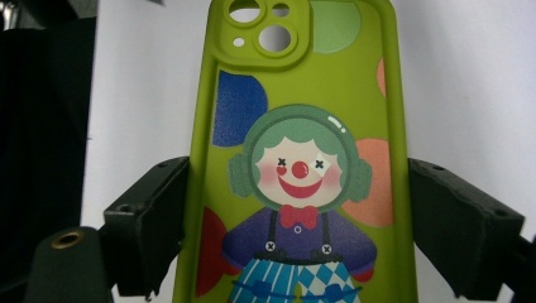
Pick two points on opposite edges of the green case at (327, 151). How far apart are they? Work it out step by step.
Physical span ~ 6.5 cm
Edge pixels: (191, 151), (405, 151)
Apparent span = 405 - 191 = 214 px
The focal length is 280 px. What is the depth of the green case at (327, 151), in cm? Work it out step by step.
Distance = focal length * physical span / apparent span = 280 * 6.5 / 214 = 8.5 cm
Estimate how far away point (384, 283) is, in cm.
7.4
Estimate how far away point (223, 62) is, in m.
0.09
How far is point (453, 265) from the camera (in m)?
0.07
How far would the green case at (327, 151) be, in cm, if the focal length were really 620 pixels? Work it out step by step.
Distance = focal length * physical span / apparent span = 620 * 6.5 / 214 = 18.8 cm
